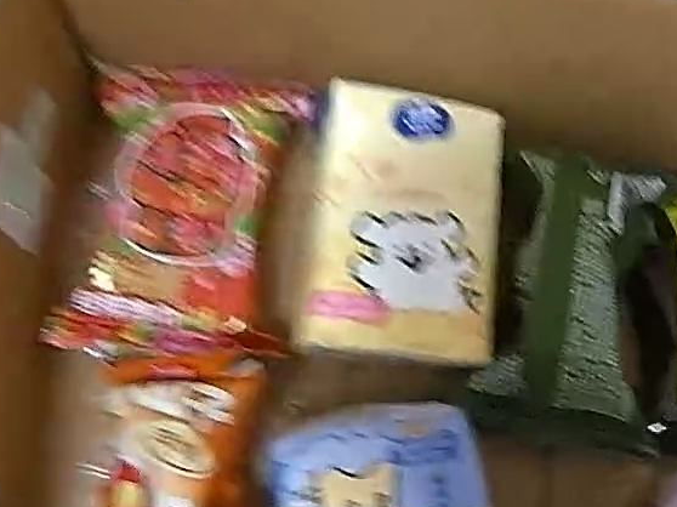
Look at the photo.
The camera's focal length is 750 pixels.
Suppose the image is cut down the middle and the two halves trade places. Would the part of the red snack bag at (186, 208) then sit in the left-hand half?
no

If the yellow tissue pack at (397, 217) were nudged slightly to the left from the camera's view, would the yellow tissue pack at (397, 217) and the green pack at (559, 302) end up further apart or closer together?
further apart

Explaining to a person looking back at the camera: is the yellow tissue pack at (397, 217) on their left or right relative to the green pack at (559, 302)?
right

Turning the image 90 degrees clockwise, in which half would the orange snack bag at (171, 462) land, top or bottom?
top

